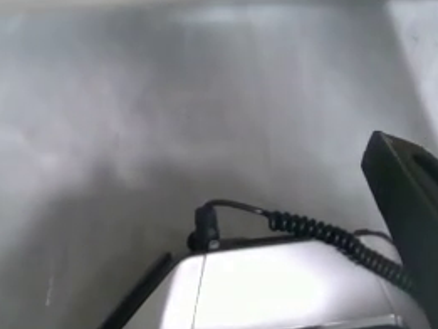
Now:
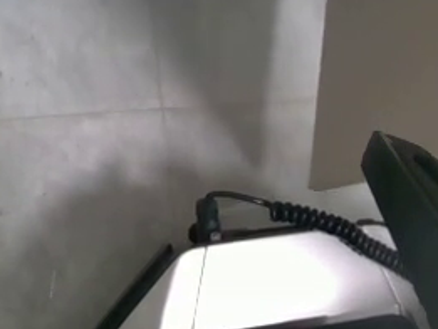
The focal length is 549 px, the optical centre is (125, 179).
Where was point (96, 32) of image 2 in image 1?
[208, 99]
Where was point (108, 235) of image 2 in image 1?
hidden
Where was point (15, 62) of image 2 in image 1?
[133, 129]
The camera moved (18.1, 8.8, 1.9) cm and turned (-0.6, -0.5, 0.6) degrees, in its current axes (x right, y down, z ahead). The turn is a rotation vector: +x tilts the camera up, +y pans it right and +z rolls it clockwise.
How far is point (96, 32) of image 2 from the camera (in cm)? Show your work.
In image 1: (208, 99)
Lens distortion: small
Corrected for the turn = (208, 99) rotated by (0.6, 0.5, -0.6) degrees = (212, 92)
Parallax in x = 212 - 96 = 116 px
Pixels from centre = 212 - 125 = 87 px
Depth = (focal length * move right - pixels from centre * move ahead) / parallax = (549 * 18.1 - 87 * 1.9) / 116 = (9936.9 - 165.3) / 116 = 9771.6 / 116 = 84.2 cm
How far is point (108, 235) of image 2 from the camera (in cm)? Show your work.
In image 1: hidden, so can't triangulate
Depth ≈ 79.2 cm
